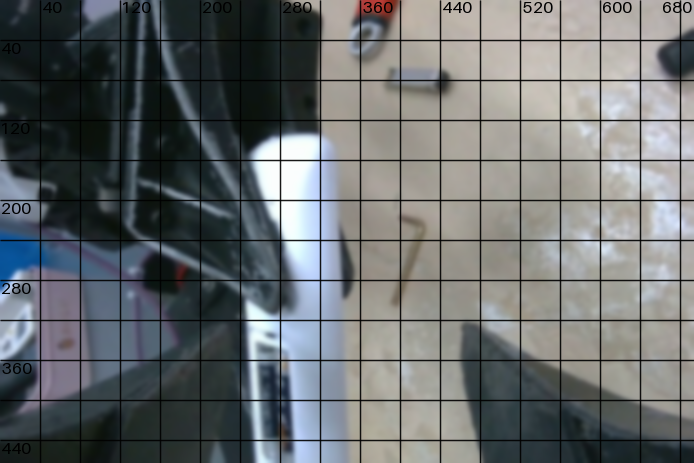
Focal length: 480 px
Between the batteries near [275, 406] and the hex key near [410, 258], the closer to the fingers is the batteries.
